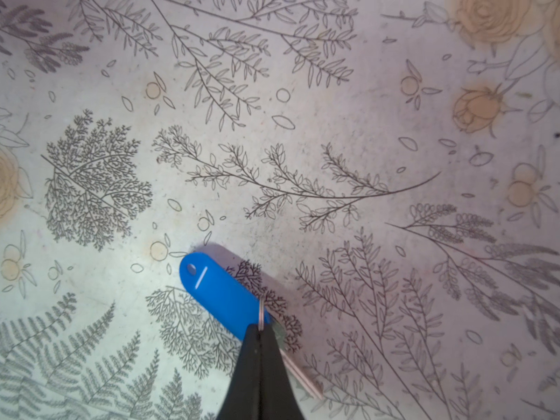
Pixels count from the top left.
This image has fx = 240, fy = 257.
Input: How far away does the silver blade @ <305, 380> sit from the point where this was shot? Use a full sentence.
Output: The camera sees the silver blade @ <305, 380> at a depth of 4.4 in.
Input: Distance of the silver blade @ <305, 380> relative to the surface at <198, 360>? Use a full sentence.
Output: The silver blade @ <305, 380> lies at a distance from the surface at <198, 360> of about 2.0 in.
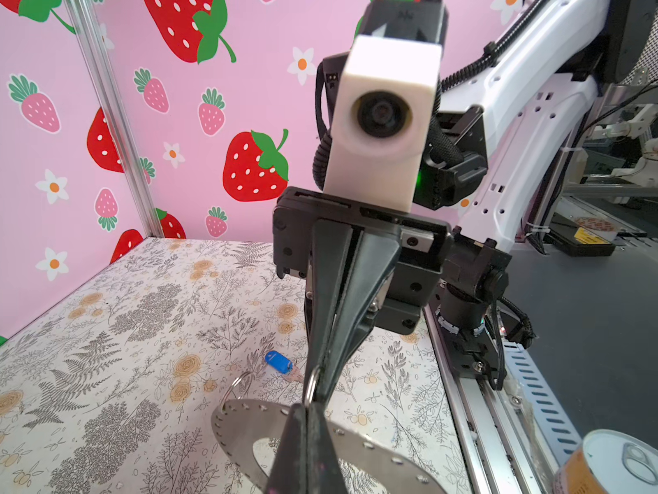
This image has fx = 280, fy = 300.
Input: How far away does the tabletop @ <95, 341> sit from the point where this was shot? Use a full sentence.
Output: The camera sees the tabletop @ <95, 341> at a depth of 16.8 in.
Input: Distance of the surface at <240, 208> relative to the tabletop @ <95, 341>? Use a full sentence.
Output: The surface at <240, 208> lies at a distance from the tabletop @ <95, 341> of about 17.1 in.
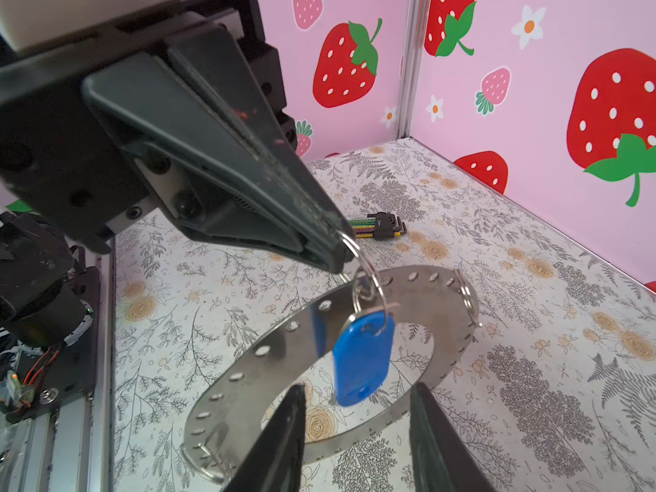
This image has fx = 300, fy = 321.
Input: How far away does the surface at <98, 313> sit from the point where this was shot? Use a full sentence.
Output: The camera sees the surface at <98, 313> at a depth of 17.3 in.
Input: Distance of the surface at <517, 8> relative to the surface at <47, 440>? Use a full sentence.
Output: The surface at <517, 8> lies at a distance from the surface at <47, 440> of about 34.5 in.
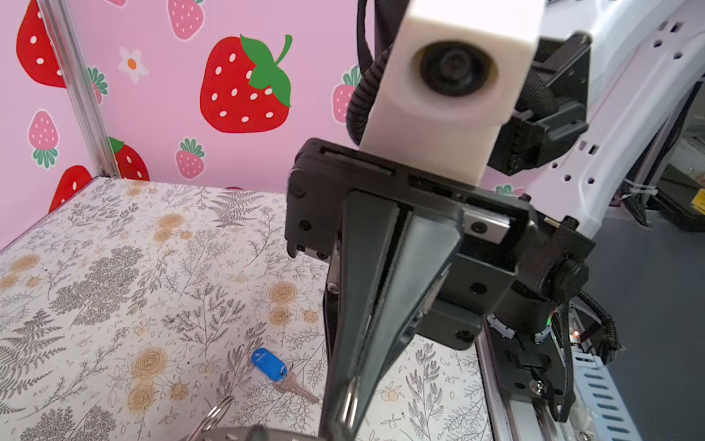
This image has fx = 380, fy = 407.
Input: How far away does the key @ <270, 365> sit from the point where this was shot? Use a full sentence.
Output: The camera sees the key @ <270, 365> at a depth of 16.4 in.
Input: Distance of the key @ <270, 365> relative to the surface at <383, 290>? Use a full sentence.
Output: The key @ <270, 365> lies at a distance from the surface at <383, 290> of about 13.0 in.
